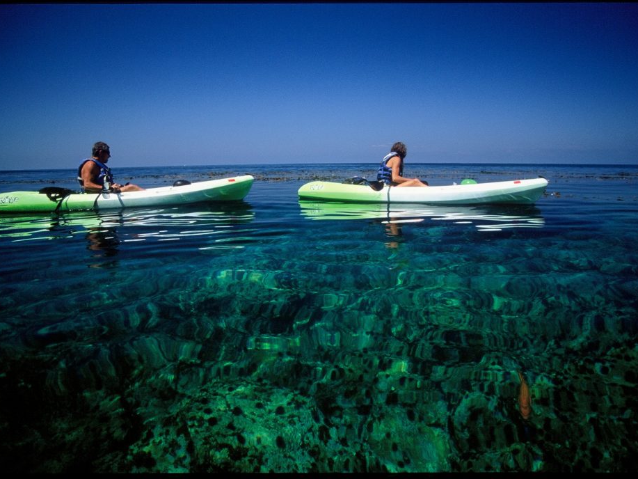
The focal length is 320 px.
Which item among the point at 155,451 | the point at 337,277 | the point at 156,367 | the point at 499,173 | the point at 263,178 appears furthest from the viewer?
the point at 499,173

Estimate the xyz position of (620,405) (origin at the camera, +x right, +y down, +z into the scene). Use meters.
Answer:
(2.00, 1.10, 2.14)

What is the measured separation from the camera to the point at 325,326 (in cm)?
303

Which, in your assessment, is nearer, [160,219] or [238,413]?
[238,413]

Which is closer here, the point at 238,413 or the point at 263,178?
the point at 238,413

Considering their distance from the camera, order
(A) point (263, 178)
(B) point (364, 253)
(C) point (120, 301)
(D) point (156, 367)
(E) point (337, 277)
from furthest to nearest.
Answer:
(A) point (263, 178)
(B) point (364, 253)
(E) point (337, 277)
(C) point (120, 301)
(D) point (156, 367)

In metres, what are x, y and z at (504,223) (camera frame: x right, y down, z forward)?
(4.24, -0.35, 7.32)

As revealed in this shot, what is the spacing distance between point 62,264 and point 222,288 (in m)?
2.68

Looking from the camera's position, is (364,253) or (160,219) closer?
(364,253)

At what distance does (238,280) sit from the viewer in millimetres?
4020

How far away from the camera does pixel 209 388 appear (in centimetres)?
232

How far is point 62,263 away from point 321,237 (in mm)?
4184

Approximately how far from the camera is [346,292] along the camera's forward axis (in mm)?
3641

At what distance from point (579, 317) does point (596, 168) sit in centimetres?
7969

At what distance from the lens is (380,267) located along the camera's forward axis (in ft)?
14.3

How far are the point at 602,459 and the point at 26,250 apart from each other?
7.65 metres

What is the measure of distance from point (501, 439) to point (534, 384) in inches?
23.2

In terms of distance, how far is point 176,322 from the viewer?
3058mm

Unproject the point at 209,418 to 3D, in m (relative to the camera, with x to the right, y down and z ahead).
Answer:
(-0.72, 1.17, 2.07)

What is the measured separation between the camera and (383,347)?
108 inches

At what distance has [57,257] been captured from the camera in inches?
193

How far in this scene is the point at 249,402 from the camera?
7.25 ft

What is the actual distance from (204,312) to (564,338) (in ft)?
11.2
